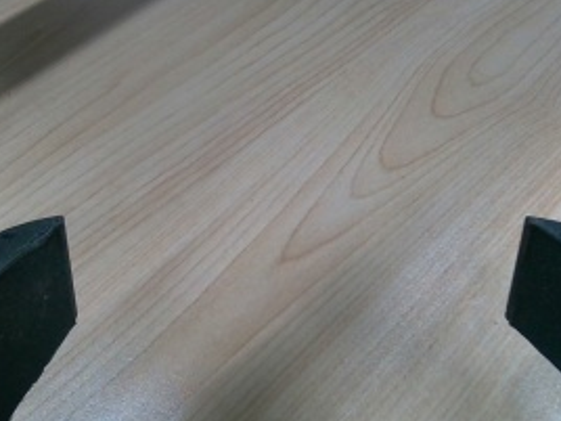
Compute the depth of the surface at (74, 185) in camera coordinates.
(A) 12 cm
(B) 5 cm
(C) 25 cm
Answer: C
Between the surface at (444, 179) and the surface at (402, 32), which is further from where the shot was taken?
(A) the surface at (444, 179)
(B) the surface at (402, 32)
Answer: B
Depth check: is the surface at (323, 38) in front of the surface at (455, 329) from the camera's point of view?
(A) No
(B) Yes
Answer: A
